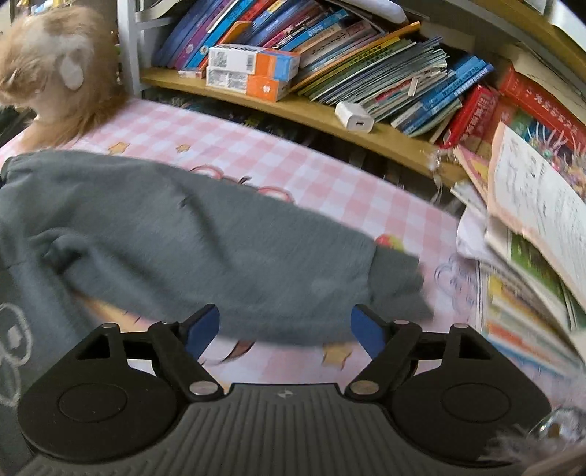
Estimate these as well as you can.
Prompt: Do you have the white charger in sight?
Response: yes

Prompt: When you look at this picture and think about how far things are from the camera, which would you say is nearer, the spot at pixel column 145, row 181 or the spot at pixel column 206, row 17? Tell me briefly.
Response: Looks like the spot at pixel column 145, row 181.

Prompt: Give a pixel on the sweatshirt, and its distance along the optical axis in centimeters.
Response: column 183, row 238, 24 cm

